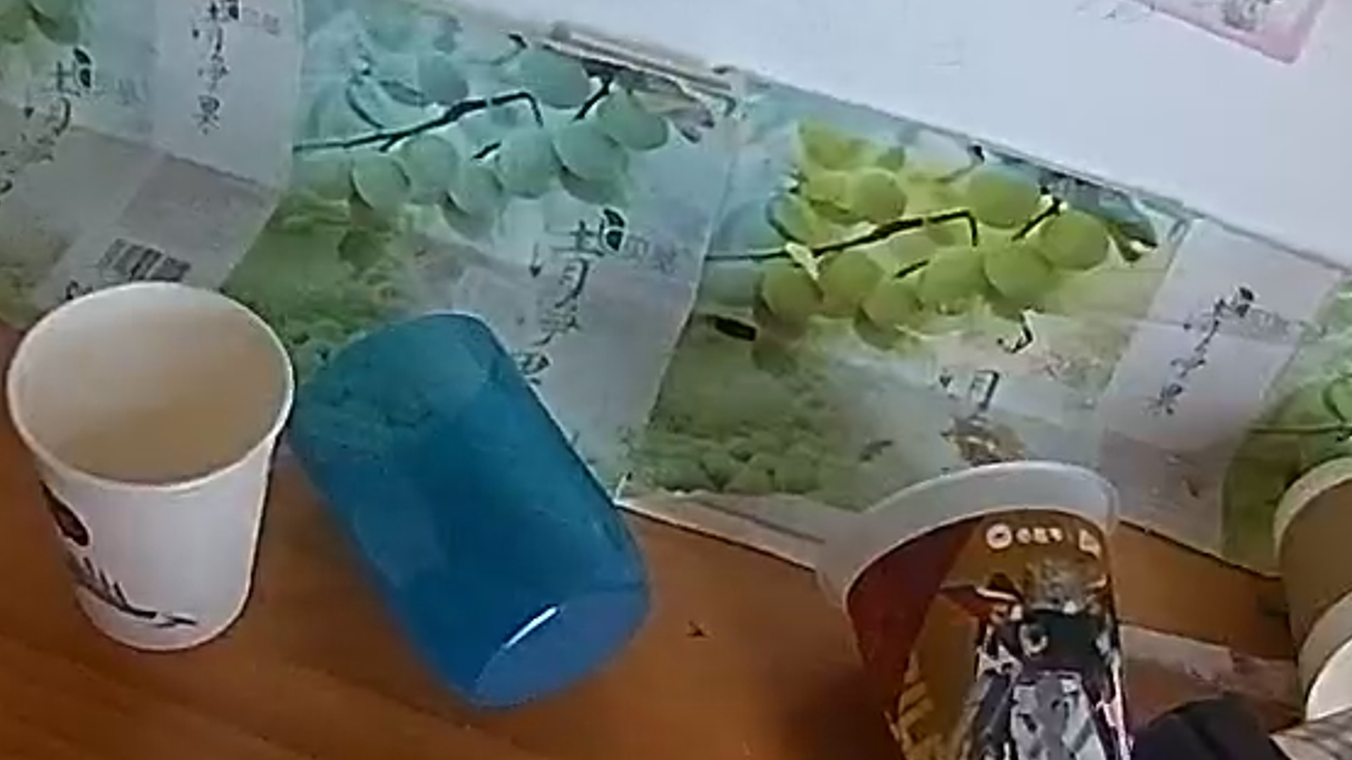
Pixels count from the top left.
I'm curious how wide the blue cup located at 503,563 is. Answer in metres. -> Around 0.065m.
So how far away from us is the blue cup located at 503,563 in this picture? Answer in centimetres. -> Around 38.4cm.
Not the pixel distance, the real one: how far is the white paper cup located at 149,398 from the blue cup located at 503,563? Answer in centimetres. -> Around 10.2cm.
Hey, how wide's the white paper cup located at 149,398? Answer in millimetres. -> Around 66mm.
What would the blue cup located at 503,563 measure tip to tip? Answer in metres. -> Around 0.113m.
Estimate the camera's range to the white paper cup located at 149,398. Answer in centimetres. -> Around 38.8cm.
